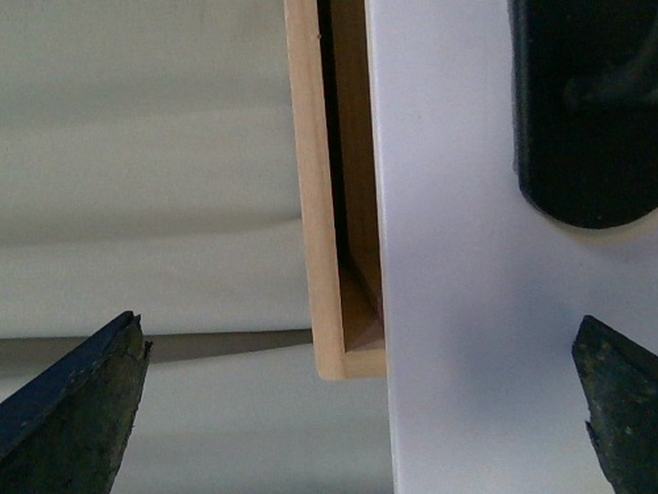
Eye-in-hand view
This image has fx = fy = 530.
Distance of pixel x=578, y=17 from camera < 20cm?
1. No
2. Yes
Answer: 2. Yes
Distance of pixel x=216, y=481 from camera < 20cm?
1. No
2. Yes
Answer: 1. No
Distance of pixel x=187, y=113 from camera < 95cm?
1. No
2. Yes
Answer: 2. Yes
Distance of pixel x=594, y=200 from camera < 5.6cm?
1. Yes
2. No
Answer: 2. No
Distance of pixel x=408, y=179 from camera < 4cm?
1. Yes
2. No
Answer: 2. No
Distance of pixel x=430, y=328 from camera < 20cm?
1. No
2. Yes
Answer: 2. Yes
